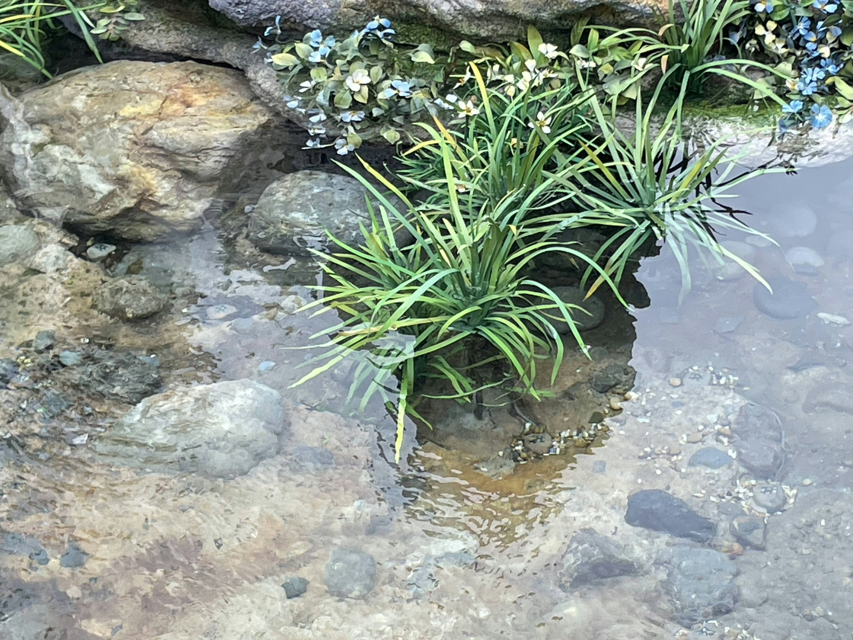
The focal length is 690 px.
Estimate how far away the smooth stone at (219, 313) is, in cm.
305.9
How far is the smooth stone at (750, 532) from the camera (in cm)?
234.0
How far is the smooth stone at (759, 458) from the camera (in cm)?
252.0
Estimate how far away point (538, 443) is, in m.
2.654
